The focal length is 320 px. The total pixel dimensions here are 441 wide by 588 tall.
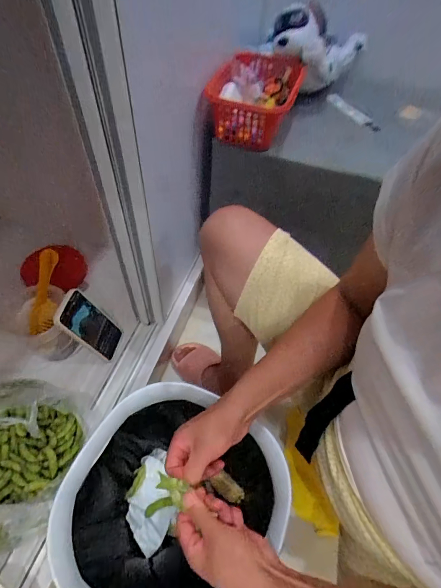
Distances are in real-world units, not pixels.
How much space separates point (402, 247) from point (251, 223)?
0.26m

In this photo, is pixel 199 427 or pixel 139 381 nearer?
pixel 199 427

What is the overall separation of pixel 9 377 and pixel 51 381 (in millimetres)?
75

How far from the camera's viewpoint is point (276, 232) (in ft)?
1.60

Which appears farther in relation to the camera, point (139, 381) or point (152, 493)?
point (139, 381)

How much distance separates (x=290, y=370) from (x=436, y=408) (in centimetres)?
18.2

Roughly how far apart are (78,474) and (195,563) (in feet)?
0.59

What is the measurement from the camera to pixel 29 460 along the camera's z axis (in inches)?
20.80

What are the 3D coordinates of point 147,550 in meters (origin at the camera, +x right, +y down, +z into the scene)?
(-0.114, 0.403, 0.511)

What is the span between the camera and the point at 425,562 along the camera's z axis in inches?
11.18

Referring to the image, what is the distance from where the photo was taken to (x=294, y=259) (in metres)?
0.48

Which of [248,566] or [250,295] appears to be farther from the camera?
[250,295]

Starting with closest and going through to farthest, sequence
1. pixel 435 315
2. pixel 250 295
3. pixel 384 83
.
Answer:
pixel 435 315 < pixel 250 295 < pixel 384 83

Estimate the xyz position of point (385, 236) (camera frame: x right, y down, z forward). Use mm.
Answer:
(149, -52, 294)

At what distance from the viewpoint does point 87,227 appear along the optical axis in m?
0.81

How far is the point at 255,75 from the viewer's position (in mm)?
614

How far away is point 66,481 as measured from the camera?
0.40 m

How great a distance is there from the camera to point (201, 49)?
1.765ft

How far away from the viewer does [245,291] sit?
48.4 centimetres

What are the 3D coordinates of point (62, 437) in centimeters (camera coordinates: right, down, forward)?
(-27.3, 24.8, 56.1)

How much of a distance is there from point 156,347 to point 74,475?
32.7cm

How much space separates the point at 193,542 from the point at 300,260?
1.224ft

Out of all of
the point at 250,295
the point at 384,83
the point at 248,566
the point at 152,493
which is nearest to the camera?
the point at 248,566
